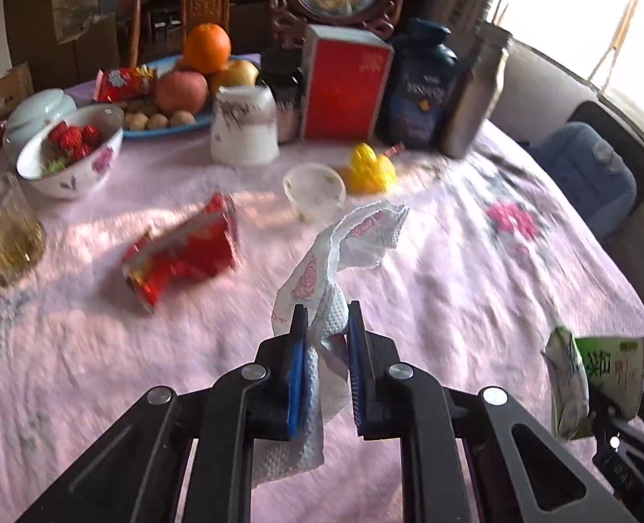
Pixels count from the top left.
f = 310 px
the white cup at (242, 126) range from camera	29 cm
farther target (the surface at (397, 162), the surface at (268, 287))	the surface at (397, 162)
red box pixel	(345, 85)
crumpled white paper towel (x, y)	(327, 260)
